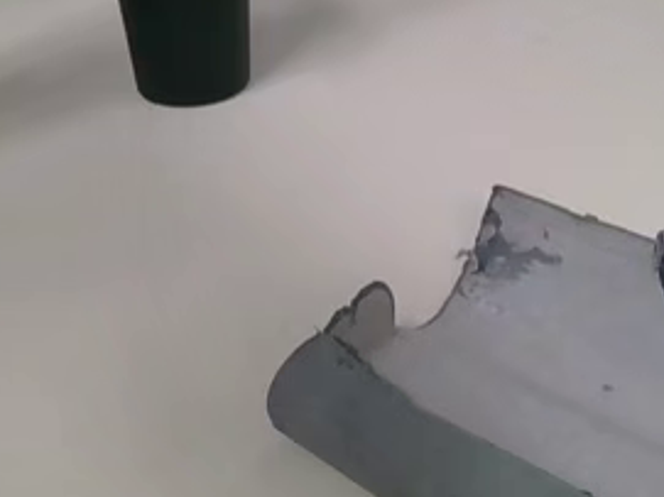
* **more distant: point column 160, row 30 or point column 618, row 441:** Point column 160, row 30
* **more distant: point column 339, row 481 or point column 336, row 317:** Point column 336, row 317
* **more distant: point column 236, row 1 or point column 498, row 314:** Point column 236, row 1
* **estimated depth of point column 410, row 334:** 32cm
